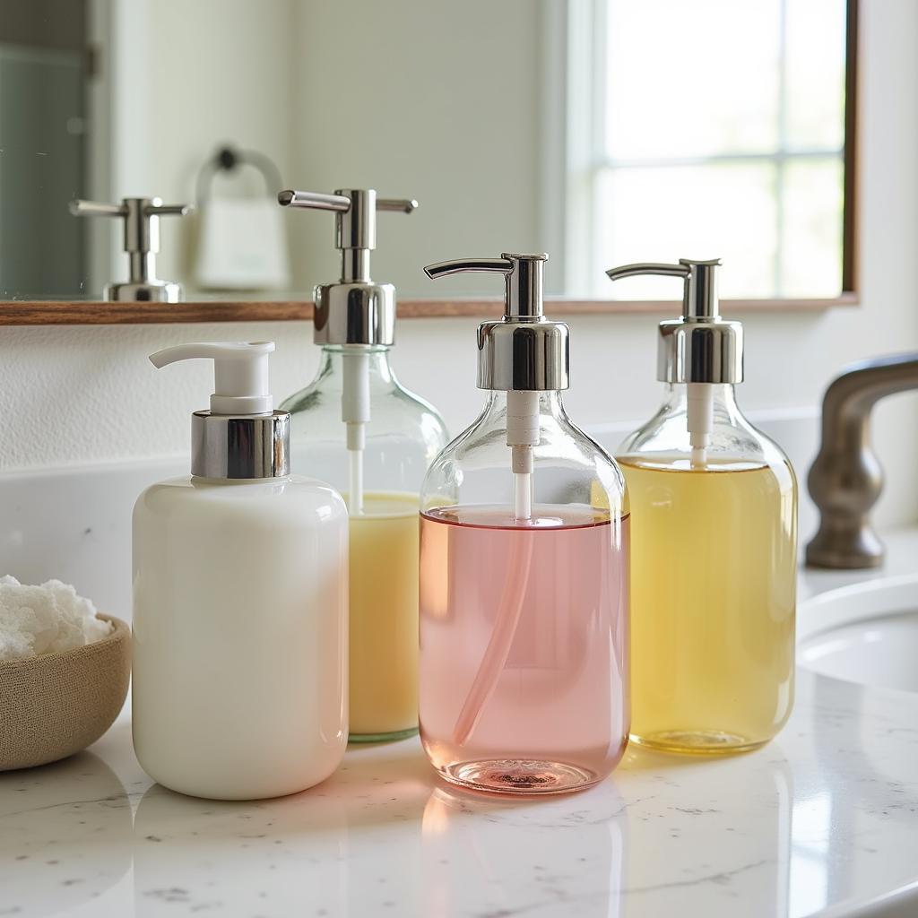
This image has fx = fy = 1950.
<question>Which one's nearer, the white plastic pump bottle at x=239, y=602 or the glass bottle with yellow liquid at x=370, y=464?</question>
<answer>white plastic pump bottle</answer>
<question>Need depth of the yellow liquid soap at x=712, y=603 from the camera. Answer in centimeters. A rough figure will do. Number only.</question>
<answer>75</answer>
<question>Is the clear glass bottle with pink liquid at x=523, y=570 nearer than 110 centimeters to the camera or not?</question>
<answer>yes</answer>
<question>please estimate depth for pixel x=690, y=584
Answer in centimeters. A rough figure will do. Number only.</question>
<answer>75</answer>
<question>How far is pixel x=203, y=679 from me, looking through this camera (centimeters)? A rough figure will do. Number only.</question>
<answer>68</answer>
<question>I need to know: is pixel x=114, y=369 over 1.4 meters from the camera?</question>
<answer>no</answer>
